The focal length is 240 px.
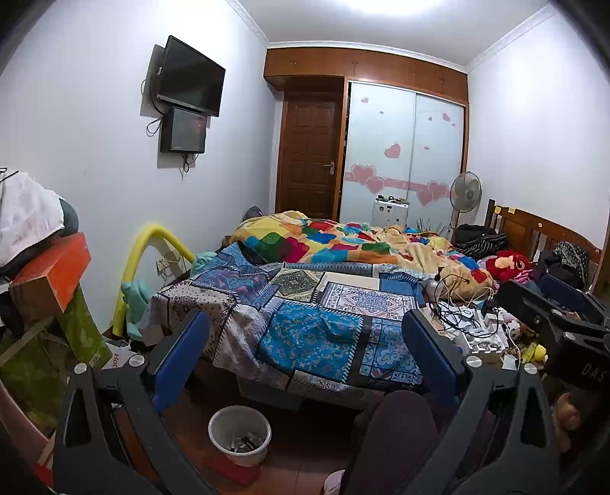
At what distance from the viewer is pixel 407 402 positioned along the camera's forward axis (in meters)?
0.32

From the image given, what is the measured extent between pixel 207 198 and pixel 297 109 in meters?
2.00

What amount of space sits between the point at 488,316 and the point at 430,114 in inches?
92.91

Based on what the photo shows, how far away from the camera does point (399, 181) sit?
2385 mm

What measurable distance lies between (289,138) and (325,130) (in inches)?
20.17

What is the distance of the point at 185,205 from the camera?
1474 mm

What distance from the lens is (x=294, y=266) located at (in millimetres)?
1054

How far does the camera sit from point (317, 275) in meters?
0.88

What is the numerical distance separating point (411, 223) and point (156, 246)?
8.160ft

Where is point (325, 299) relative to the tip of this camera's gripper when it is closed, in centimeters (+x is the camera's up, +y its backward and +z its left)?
(-13.4, -59.2, -6.3)

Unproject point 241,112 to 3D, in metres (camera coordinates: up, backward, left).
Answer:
(1.306, -1.966, 0.628)

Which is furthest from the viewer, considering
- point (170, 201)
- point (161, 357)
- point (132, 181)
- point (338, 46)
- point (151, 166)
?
point (338, 46)

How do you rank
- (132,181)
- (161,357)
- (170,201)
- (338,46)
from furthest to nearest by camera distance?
(338,46) → (170,201) → (132,181) → (161,357)

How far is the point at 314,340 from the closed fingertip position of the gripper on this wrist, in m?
0.50

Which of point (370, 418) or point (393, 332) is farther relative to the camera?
point (393, 332)

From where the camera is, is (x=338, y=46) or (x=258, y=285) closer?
(x=258, y=285)

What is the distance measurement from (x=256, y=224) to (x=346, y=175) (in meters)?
1.58

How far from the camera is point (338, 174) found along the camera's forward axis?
245.9 cm

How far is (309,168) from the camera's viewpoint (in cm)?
309.7

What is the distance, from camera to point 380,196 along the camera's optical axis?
2.29 m

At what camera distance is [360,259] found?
3.253 feet

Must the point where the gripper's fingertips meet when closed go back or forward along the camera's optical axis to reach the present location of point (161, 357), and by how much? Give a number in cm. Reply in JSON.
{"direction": "back", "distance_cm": 5.2}

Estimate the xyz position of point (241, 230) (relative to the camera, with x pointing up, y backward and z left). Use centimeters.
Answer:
(7.5, -117.4, 32.6)

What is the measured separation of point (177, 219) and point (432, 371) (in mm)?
1619

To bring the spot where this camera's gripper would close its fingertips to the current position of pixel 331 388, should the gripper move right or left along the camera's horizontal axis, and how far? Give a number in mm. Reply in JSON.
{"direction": "right", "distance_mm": 66}

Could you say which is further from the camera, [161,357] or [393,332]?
[393,332]

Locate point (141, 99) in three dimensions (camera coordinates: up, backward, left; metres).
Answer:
(0.774, -0.830, 0.869)
